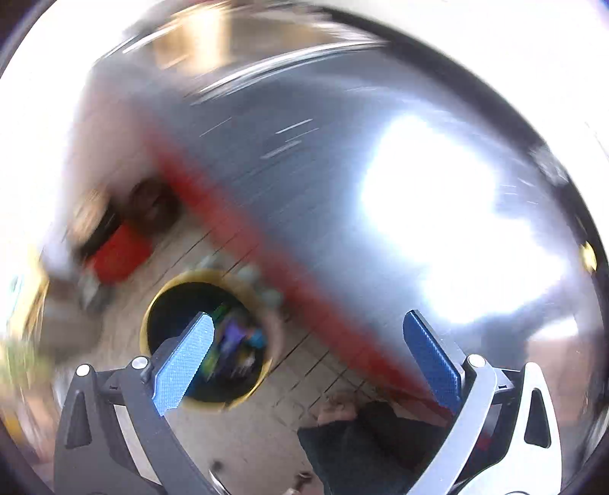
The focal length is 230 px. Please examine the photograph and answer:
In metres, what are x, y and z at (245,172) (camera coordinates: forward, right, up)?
(0.176, -0.048, 0.061)

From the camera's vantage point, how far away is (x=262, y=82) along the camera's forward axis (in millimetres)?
223

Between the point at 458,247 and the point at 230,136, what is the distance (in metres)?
0.232

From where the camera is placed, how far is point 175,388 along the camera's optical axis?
6.8 centimetres

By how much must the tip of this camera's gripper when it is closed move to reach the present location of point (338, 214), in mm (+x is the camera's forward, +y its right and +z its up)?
(44, 25, 61)

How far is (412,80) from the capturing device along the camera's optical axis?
0.281 m

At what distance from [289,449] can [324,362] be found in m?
0.410

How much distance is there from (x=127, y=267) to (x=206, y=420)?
0.731 metres

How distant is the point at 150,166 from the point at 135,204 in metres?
0.211

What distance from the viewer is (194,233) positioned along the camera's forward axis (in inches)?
38.35

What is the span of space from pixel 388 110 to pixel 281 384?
0.893 metres

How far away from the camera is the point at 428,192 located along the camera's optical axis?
19.8cm

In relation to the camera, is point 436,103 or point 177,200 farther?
point 177,200

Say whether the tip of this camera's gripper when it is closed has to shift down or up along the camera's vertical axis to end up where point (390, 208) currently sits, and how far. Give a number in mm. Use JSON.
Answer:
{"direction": "up", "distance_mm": 69}

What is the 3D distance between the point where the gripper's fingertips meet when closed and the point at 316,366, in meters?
0.804

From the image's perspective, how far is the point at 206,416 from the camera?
2.293 feet

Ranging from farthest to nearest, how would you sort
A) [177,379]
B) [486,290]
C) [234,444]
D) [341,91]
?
[234,444], [341,91], [486,290], [177,379]

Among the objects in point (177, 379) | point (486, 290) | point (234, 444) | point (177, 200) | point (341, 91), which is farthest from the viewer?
point (177, 200)

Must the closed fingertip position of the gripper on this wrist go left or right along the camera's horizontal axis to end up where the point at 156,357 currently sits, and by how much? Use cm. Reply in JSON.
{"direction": "left", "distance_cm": 5.8}

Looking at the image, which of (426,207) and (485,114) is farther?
(485,114)

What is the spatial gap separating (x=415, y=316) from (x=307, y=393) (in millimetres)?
853

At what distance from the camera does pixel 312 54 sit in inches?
10.44

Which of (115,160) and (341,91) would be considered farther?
(115,160)

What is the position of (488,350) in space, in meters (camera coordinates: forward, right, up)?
(0.154, 0.170, -0.095)

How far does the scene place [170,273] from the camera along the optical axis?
2.957ft

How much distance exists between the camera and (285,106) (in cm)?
21.0

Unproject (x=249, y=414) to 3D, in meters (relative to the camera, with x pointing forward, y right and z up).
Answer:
(0.721, -0.216, -0.637)
